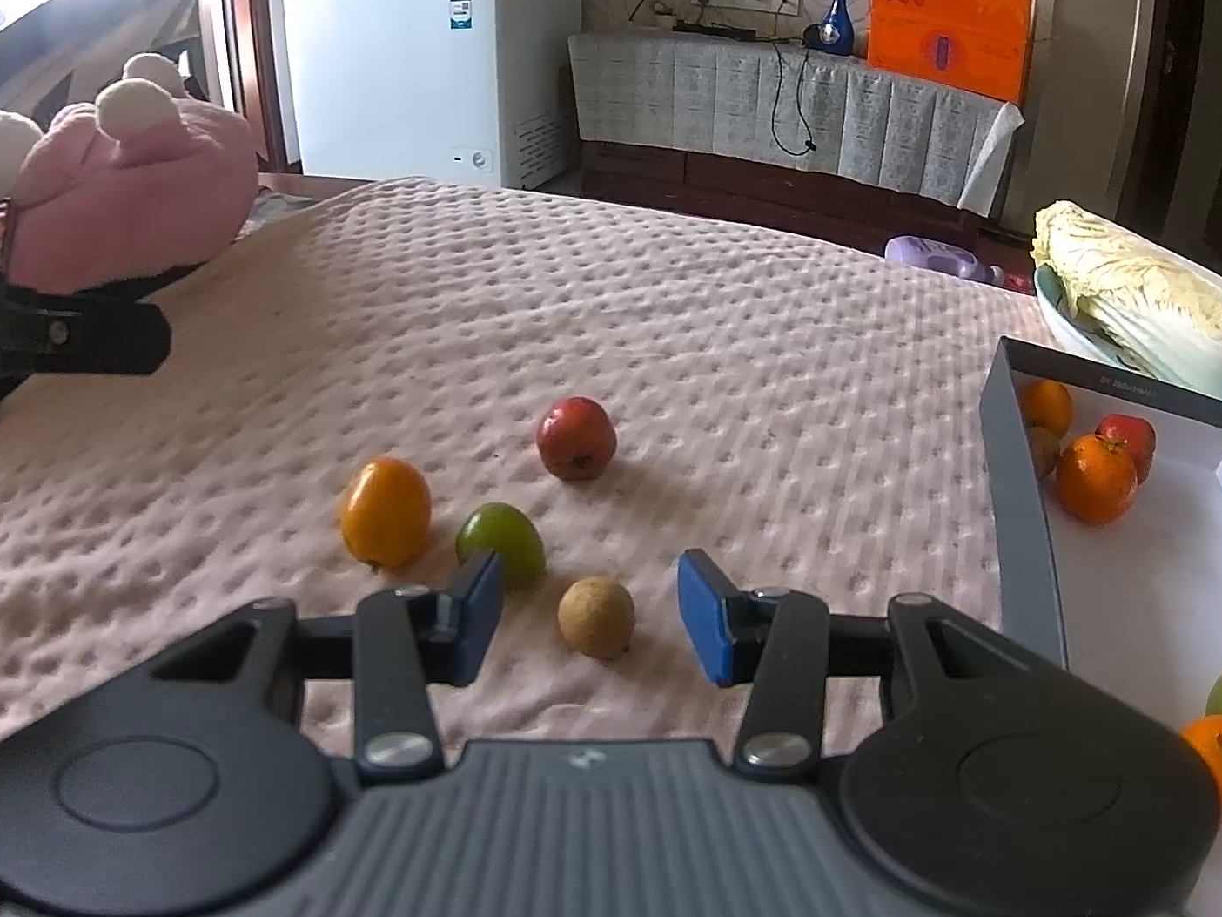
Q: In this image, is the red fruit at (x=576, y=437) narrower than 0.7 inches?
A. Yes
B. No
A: B.
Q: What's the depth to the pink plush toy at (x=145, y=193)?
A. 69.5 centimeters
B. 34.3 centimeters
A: B.
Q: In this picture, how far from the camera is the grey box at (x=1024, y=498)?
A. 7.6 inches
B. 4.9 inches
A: A.
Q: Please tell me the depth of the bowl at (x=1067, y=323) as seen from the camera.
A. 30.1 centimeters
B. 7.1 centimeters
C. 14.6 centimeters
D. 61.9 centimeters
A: A.
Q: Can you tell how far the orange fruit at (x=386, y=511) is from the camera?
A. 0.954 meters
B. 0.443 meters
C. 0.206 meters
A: C.
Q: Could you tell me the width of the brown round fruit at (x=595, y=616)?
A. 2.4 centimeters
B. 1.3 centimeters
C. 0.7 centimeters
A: A.
